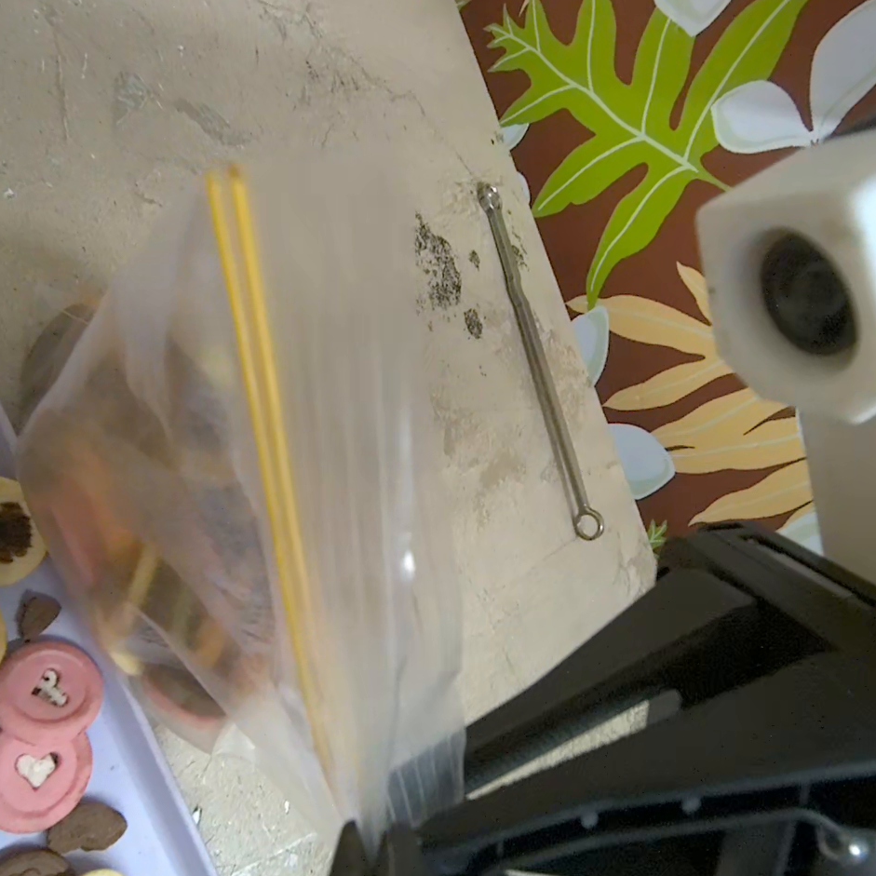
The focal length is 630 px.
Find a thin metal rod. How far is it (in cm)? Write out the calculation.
Pixel: (586, 523)
Endpoints: (480, 186), (593, 539)
Size in the image = sqrt((593 - 480)^2 + (539 - 186)^2) = 371 px
Physical size ≈ 24.8 cm
Depth = focal length * physical size / size in the image = 630 * 24.8 / 371 = 42.1 cm
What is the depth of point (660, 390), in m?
0.54
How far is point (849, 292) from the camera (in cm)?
8.2
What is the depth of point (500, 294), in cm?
43.5
